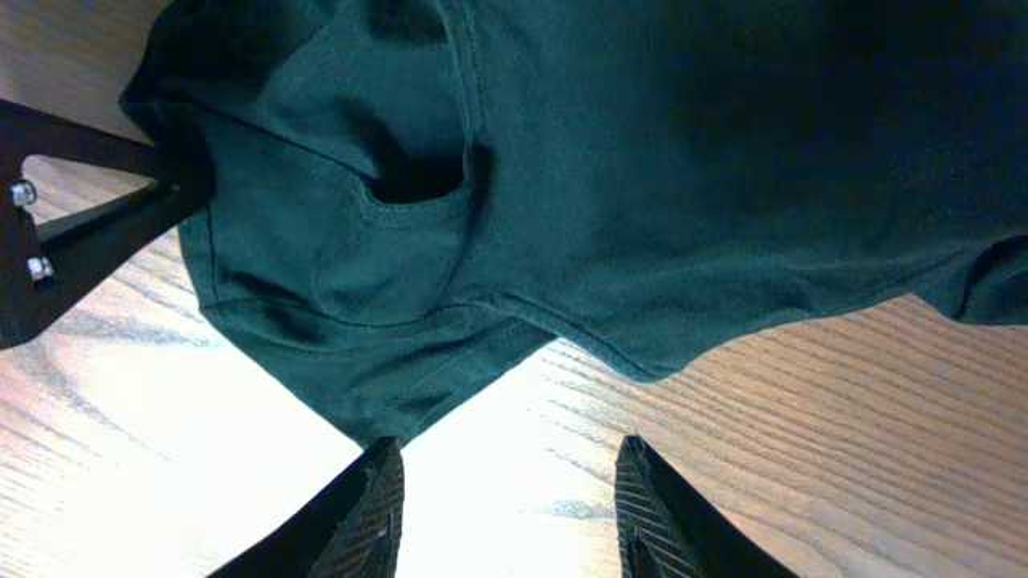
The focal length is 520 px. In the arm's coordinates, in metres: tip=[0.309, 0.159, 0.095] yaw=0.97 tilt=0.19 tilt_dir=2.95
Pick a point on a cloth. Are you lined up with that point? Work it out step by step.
Cloth: at (644, 177)
Spot straight below the gripper: (530, 317)
Error right in the image ≈ 0.037 m
Error up in the image ≈ 0.049 m
Image right, in the arm's axes = (cos(yaw), sin(yaw)) = (cos(0.97), sin(0.97)) = (0.565, 0.825)
Image up, in the arm's axes = (-sin(yaw), cos(yaw)) = (-0.825, 0.565)
Move = error right × image right + error up × image up = 0.037 × (0.565, 0.825) + 0.049 × (-0.825, 0.565) = (-0.020, 0.058) m
Goal = tip + move = (0.309, 0.159) + (-0.020, 0.058) = (0.289, 0.217) m
Length of the move = √((-0.020)² + 0.058²) = 0.061 m
Lined up (within 0.02 m)? 0.061 ≥ 0.02, so no
